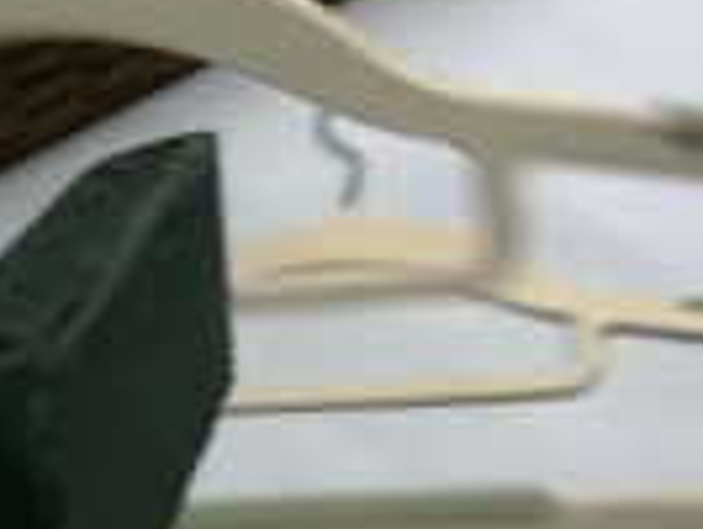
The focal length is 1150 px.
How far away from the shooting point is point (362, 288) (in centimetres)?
33.8

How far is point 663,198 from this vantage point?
13.32 inches

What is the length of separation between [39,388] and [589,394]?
23.3cm

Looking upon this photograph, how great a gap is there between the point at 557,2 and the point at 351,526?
0.24 meters

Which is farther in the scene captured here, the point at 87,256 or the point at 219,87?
the point at 219,87

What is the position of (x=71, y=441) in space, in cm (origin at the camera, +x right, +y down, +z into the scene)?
(-1.7, 1.1, 7.6)

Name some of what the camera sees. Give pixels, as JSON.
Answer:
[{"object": "held hanger", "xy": [192, 13]}]

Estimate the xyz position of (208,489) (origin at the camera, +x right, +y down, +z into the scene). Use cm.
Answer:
(-3.4, 5.4, 29.7)

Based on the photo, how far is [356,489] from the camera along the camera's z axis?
11.27 inches

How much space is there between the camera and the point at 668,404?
283 millimetres

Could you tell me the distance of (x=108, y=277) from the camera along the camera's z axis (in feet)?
0.27

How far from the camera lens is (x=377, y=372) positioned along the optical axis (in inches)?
12.31

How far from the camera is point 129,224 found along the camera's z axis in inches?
3.46

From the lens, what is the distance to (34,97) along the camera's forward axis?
1.330 ft

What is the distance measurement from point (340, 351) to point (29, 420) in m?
0.25

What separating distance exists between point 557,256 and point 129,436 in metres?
0.26
